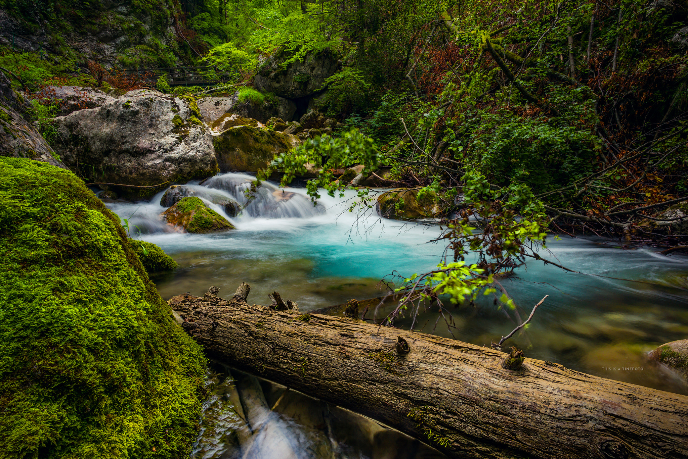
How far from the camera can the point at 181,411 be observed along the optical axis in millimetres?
1649

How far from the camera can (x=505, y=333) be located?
3312 millimetres

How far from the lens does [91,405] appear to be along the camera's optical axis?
133 cm

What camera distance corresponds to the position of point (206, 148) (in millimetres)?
9719

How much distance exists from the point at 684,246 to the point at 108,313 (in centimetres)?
631

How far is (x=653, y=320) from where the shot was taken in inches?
141

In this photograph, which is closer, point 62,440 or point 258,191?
point 62,440

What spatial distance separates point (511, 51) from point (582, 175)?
428 cm

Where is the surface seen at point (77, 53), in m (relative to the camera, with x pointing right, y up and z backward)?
(-15.49, 10.23, -16.12)

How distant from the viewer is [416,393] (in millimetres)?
1626

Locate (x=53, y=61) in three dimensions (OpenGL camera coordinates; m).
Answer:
(-15.17, 8.78, -14.47)

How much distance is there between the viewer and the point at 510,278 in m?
4.84

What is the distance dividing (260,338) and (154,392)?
696 mm

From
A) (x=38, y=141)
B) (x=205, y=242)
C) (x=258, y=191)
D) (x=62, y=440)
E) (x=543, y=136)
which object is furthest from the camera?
(x=258, y=191)

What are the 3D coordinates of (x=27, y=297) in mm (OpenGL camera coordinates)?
(-1548, -332, -1354)

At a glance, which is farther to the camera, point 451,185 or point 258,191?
point 258,191

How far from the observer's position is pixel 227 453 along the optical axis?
1665 mm

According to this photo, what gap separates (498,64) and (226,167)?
10.1 metres

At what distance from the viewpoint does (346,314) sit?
2.47 meters

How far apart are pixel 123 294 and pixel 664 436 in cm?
284

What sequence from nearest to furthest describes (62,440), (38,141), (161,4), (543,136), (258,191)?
(62,440) < (38,141) < (543,136) < (258,191) < (161,4)

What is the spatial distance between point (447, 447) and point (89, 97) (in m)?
15.2

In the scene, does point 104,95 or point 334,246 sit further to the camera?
point 104,95
